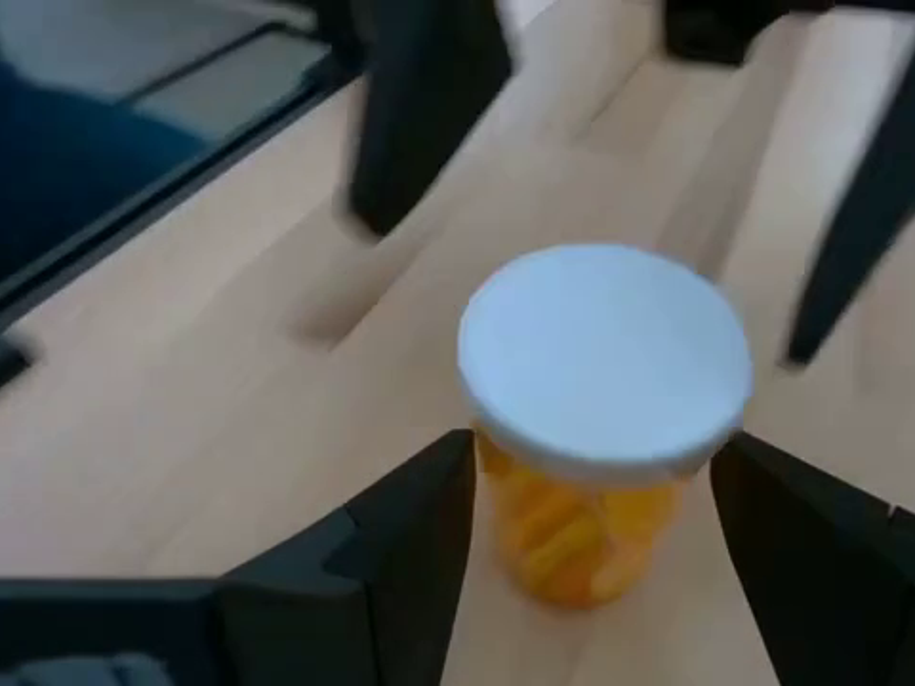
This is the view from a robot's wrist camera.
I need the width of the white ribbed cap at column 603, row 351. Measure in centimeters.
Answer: Best guess: 4.4 cm.
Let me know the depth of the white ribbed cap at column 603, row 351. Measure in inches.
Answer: 3.8 in or so.
